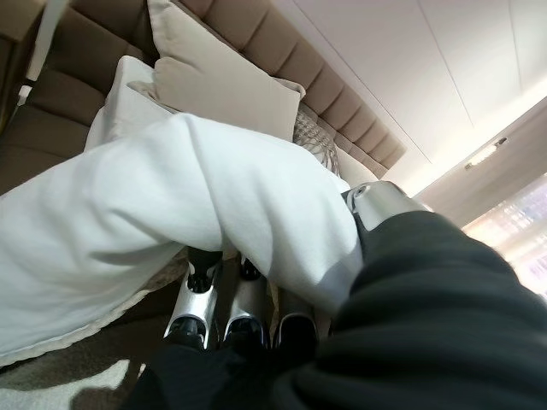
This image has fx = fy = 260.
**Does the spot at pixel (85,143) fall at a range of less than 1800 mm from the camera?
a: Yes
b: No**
a

